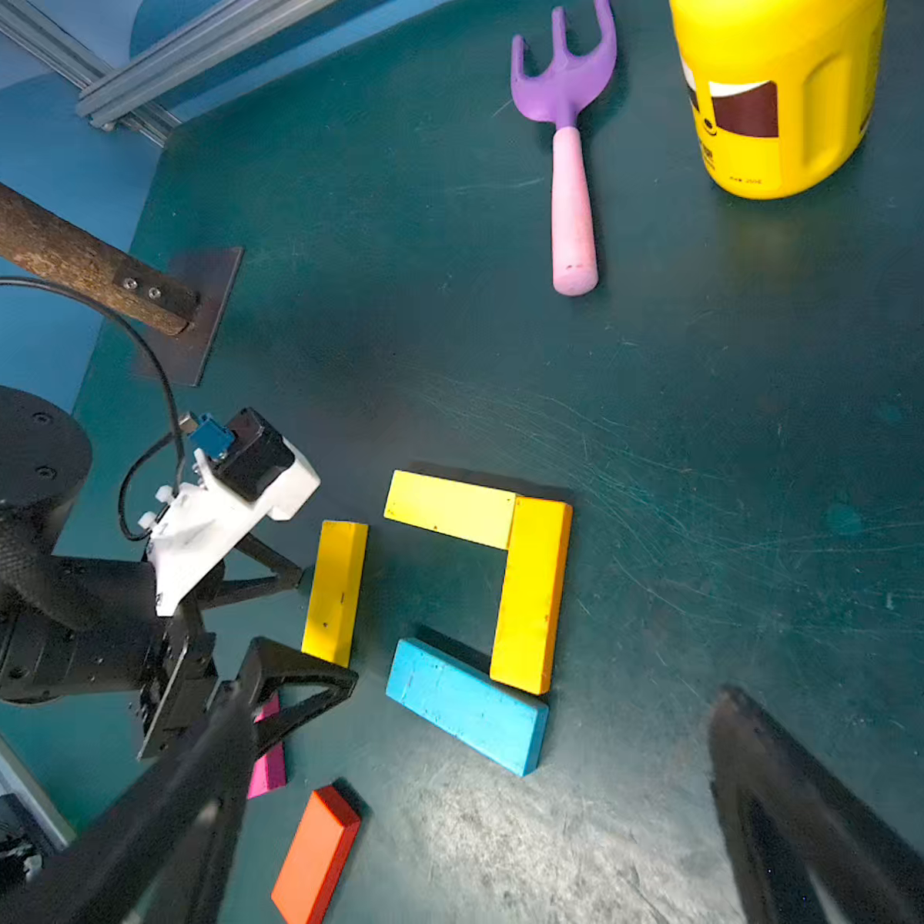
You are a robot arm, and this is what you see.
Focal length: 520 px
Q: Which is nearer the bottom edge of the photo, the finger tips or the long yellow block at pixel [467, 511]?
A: The finger tips.
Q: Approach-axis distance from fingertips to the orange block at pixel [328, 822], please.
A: 11.0 centimeters.
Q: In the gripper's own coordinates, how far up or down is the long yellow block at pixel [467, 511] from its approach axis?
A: 7.9 centimeters down.
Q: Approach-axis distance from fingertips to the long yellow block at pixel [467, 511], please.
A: 19.0 centimeters.
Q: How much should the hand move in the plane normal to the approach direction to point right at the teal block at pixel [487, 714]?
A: 0.8 centimeters right, 14.2 centimeters down.
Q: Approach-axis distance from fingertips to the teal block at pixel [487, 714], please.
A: 11.4 centimeters.
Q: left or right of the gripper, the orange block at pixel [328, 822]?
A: Left.
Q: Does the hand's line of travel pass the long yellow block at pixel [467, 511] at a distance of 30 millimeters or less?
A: Nope.
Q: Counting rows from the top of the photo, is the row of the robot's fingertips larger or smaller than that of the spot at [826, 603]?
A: Larger.
